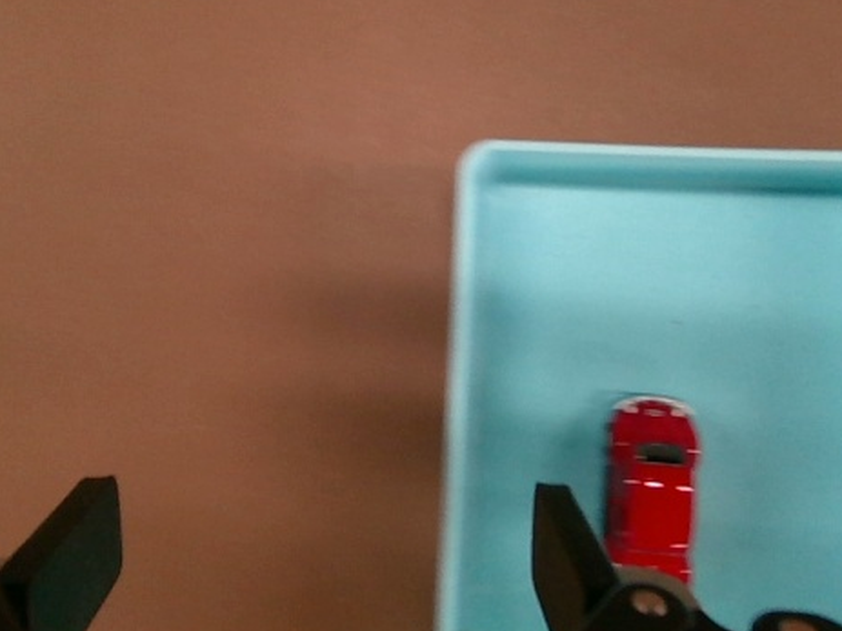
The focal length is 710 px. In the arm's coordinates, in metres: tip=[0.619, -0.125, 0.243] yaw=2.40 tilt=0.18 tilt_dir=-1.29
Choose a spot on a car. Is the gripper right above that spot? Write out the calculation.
Car: pixel (655, 451)
Where the gripper would land: (422, 337)
Gap right in the picture ≈ 0.121 m
Gap up in the picture ≈ -0.054 m
Picture right, in the arm's axes = (cos(yaw), sin(yaw)) = (cos(2.40), sin(2.40)) = (-0.737, 0.675)
Picture up, in the arm's axes = (-sin(yaw), cos(yaw)) = (-0.675, -0.737)
Move = gap right · picture right + gap up · picture up = 0.121 · (-0.737, 0.675) + (-0.054) · (-0.675, -0.737) = (-0.053, 0.121) m
Target = tip + move = (0.619, -0.125) + (-0.053, 0.121) = (0.566, -0.004) m
Length of the move = √((-0.053)² + 0.121²) = 0.132 m
Lined up (within 0.02 m)? 0.132 ≥ 0.02, so no
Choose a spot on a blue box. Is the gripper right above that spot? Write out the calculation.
Blue box: pixel (771, 288)
Where the gripper would land: (422, 337)
Gap right in the picture ≈ 0.189 m
Gap up in the picture ≈ 0.027 m
Picture right, in the arm's axes = (cos(yaw), sin(yaw)) = (cos(2.40), sin(2.40)) = (-0.737, 0.675)
Picture up, in the arm's axes = (-sin(yaw), cos(yaw)) = (-0.675, -0.737)
Move = gap right · picture right + gap up · picture up = 0.189 · (-0.737, 0.675) + 0.027 · (-0.675, -0.737) = (-0.158, 0.108) m
Target = tip + move = (0.619, -0.125) + (-0.158, 0.108) = (0.461, -0.017) m
Length of the move = √((-0.158)² + 0.108²) = 0.191 m
Lined up (within 0.02 m)? 0.191 ≥ 0.02, so no
